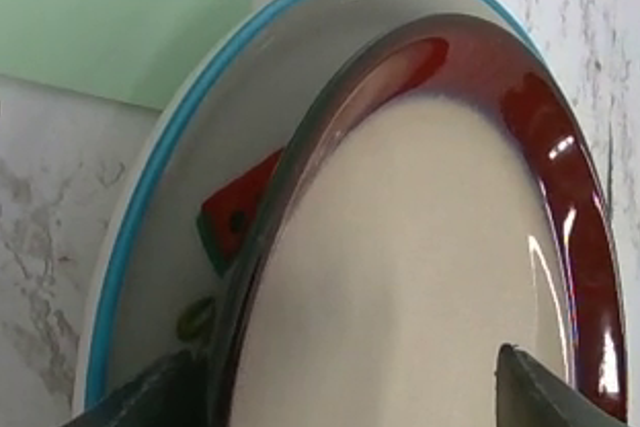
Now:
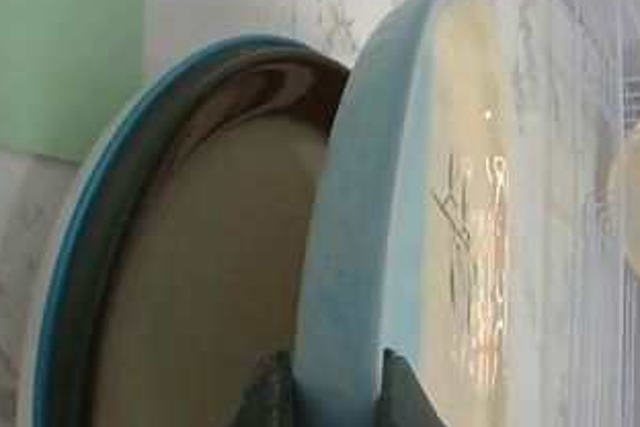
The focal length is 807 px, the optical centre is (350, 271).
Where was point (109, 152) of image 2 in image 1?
[190, 100]
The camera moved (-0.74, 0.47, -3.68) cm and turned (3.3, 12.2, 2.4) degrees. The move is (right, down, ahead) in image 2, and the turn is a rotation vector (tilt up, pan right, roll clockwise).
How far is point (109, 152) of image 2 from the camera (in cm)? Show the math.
Match in image 1: (190, 100)
Lens distortion: small
Corrected for the turn = (190, 100) rotated by (-3.3, -12.2, -2.4) degrees = (-3, 149)
Disparity in x = -3 - 109 = -112 px
Pixels from centre = -3 - 350 = -353 px
Depth = (focal length * move right - pixels from centre * move ahead) / disparity = (807 * (-0.74) - (-353) * (-3.68)) / (-112) = (-597.18 - 1299.04) / (-112) = -1896.22 / (-112) = 16.9 cm
